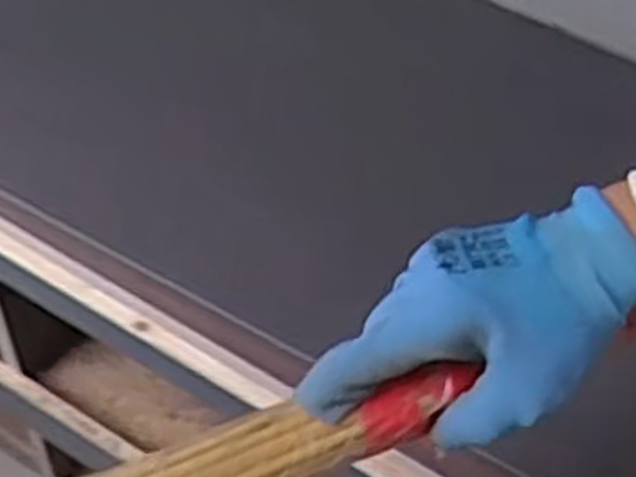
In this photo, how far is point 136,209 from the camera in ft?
4.233

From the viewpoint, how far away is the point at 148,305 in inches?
32.87

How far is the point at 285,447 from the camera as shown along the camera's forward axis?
463mm

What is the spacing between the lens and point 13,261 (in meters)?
0.871

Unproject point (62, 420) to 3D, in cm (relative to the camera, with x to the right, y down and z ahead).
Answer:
(-27.6, 19.6, 113.3)

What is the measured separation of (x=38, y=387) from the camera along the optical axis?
1137mm

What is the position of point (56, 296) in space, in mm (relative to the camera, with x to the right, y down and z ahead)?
(-218, 48, 874)

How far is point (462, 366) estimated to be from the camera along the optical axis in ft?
1.563

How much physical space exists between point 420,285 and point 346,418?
68 mm

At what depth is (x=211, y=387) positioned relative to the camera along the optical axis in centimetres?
83.1

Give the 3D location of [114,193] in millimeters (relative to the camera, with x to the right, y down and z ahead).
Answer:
(-247, -54, 1273)

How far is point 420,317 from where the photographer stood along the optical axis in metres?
0.463

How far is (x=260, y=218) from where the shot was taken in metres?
1.314
